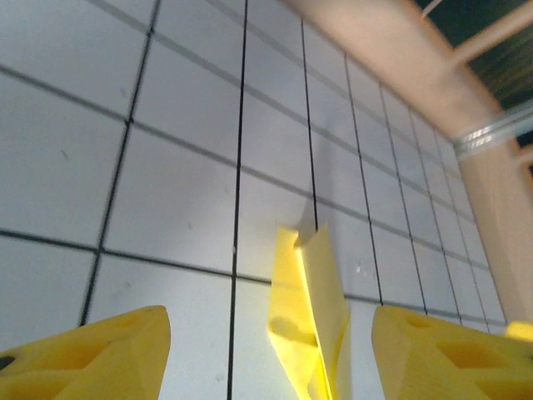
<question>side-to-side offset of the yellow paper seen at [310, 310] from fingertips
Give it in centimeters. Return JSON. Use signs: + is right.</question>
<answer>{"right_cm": 3.7}</answer>
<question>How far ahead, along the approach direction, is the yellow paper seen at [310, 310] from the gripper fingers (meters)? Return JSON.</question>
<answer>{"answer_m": 0.147}</answer>
